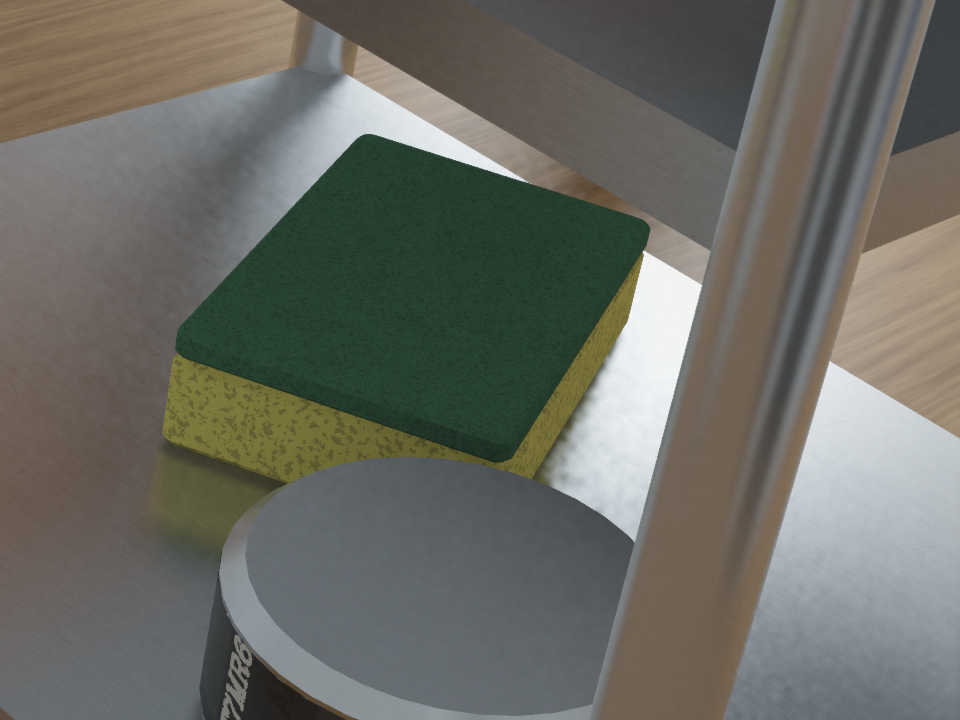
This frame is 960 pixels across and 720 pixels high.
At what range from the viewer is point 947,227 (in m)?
0.759

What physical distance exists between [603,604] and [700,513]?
14.2cm

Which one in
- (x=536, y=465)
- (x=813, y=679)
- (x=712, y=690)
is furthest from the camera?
(x=536, y=465)

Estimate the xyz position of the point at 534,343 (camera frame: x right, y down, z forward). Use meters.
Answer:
(0.012, -0.003, 0.575)

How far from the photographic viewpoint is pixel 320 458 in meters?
0.555

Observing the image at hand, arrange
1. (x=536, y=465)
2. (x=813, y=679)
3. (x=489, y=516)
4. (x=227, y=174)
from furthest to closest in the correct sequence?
(x=227, y=174) → (x=536, y=465) → (x=813, y=679) → (x=489, y=516)

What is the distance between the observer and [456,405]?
548 millimetres

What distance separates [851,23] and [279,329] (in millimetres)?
266

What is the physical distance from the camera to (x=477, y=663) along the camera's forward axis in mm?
463

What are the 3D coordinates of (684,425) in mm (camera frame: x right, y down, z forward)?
(26, 8, 342)

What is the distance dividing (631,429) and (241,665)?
0.164 meters

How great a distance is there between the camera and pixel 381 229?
60.6cm

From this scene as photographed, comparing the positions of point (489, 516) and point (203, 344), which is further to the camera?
point (203, 344)

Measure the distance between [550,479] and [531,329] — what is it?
0.032 m

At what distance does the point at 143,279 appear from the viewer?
2.045 feet

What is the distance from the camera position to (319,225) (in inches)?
23.72

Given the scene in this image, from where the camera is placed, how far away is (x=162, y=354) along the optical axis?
0.597 meters

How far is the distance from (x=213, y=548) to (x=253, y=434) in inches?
1.18

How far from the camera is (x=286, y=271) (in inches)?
22.91

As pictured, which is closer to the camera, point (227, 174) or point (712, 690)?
point (712, 690)

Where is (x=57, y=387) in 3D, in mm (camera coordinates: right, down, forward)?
(-90, 6, 578)

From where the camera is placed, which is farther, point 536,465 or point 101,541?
point 536,465

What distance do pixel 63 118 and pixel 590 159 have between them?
0.386m
